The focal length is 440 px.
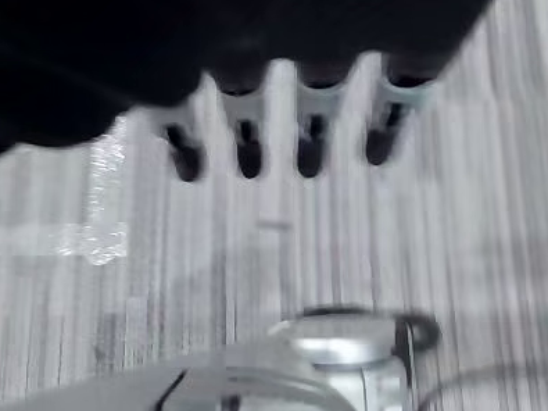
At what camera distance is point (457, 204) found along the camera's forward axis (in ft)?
2.113

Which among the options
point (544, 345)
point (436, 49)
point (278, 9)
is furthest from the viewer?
point (544, 345)

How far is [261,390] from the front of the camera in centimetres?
14.7

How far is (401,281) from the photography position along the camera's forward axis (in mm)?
622

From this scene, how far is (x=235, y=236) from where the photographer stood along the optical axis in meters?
0.649

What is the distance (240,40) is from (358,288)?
57.2cm

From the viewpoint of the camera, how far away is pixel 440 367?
0.595 metres

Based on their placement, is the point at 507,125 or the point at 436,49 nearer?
the point at 436,49

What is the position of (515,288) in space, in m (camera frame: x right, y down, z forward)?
(0.325, 0.112, 0.619)

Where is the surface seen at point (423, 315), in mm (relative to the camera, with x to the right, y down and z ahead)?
(203, 151, 611)

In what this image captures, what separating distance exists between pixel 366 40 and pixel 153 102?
4.8cm

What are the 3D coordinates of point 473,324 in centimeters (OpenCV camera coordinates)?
(26.7, 16.0, 60.9)

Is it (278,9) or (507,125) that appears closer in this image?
(278,9)

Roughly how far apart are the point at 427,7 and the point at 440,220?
1.935 feet

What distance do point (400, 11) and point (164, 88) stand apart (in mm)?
49

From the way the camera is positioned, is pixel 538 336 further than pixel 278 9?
Yes

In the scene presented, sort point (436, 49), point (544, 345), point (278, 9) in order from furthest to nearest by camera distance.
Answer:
point (544, 345) → point (436, 49) → point (278, 9)

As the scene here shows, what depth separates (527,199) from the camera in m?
0.644

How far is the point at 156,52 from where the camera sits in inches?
2.74

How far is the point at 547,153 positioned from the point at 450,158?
0.436ft

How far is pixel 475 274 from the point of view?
0.623 m

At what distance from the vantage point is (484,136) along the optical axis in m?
0.663

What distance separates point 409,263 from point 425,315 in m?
0.073
